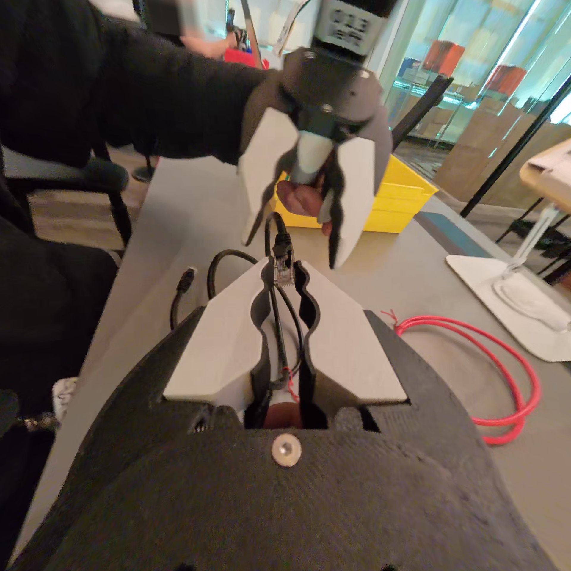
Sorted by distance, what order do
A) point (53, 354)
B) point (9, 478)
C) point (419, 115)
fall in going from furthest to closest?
point (419, 115), point (53, 354), point (9, 478)

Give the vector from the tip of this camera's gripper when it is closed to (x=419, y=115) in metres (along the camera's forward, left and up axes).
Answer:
(1.096, -0.696, 0.872)

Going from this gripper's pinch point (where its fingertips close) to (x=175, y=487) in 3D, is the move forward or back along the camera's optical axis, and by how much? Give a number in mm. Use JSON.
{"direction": "back", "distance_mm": 108}

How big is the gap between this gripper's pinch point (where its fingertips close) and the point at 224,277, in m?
0.182

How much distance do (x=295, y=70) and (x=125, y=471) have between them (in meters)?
0.218

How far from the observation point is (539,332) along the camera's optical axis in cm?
36.5

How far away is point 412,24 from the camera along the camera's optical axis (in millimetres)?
3791

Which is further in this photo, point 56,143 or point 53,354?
point 56,143

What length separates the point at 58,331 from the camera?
0.214 m

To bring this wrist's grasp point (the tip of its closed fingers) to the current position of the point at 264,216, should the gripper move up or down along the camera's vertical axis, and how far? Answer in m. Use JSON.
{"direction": "up", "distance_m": 0.111}

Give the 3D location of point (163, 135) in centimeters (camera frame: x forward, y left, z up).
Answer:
(27.4, 14.0, 17.1)

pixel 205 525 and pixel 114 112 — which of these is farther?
pixel 114 112

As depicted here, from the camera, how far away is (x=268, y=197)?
15.3cm

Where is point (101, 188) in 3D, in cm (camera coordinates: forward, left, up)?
(33.8, 25.9, 13.7)

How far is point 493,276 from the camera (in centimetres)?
45.5

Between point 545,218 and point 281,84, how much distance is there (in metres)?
0.475

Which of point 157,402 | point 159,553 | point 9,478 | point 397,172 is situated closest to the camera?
point 159,553

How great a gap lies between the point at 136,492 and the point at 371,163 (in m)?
0.190

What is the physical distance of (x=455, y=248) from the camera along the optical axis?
51.5cm

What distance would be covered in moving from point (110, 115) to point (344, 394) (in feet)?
1.172

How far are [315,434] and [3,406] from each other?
21.0 cm

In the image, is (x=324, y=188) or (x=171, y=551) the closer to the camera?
(x=171, y=551)

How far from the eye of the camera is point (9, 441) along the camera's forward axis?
0.517ft

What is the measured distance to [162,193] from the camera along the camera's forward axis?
42.1 centimetres

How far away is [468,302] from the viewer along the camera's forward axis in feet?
1.277

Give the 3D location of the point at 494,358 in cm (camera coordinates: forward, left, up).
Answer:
(30.2, -26.3, -9.2)

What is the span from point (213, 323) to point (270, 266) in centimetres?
4.8
